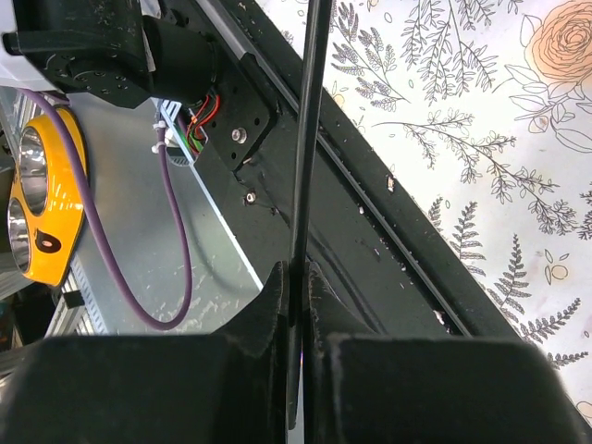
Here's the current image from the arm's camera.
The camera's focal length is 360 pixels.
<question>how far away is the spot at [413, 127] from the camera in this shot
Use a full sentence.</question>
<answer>The distance from the camera to the spot at [413, 127] is 23.0 cm.</answer>
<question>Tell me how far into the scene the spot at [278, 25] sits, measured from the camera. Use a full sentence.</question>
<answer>The distance from the camera to the spot at [278, 25] is 28.9 cm.</answer>
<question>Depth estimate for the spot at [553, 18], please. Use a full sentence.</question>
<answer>The camera sees the spot at [553, 18] at a depth of 18.0 cm.</answer>
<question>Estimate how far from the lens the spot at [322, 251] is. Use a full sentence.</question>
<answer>Along the camera's viewing axis, the spot at [322, 251] is 28.2 cm out.</answer>
